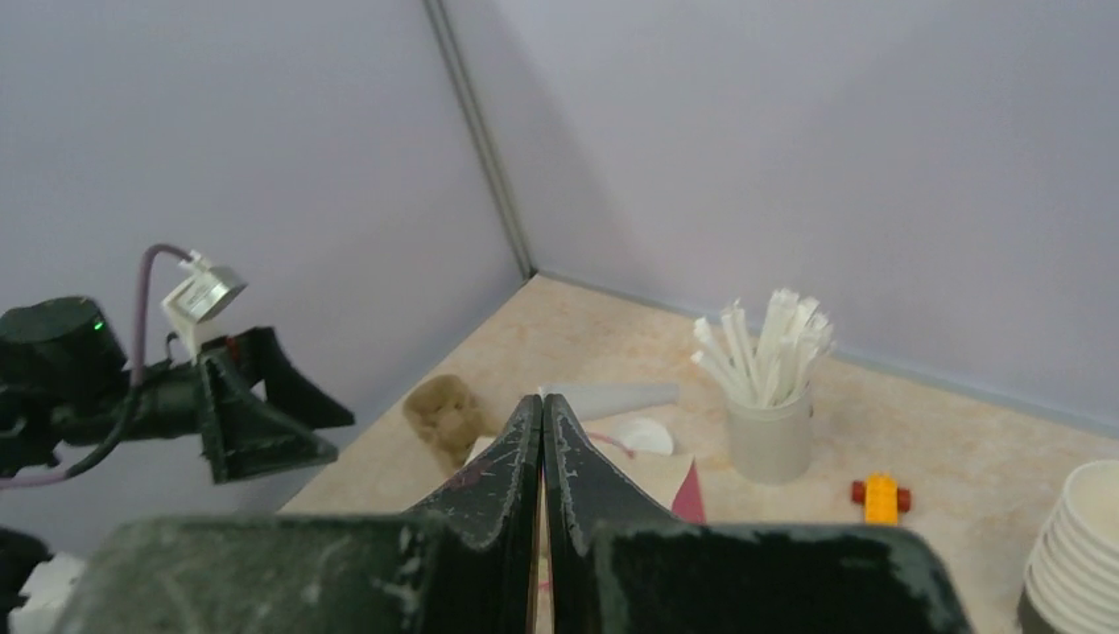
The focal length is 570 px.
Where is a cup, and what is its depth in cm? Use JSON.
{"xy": [767, 429], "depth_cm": 67.6}
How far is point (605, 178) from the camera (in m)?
0.988
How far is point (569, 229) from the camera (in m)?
1.135
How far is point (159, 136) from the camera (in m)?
0.727
